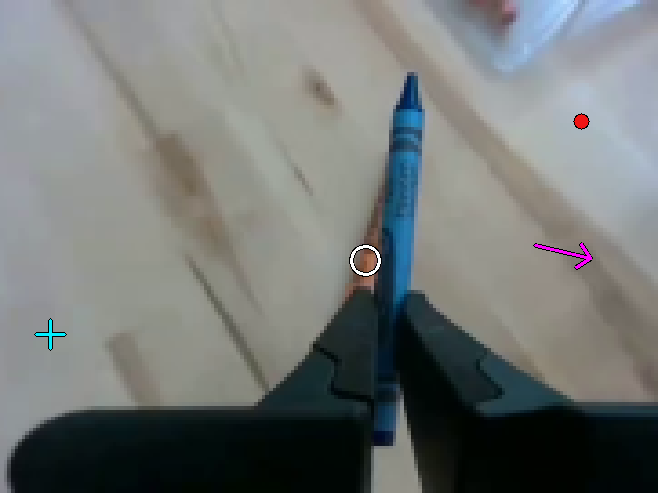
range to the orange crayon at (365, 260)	17.0 centimetres
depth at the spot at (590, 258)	16.3 centimetres
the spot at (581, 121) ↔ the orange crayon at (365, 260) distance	10.6 centimetres
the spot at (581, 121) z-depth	17.5 centimetres
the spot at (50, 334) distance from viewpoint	17.9 centimetres
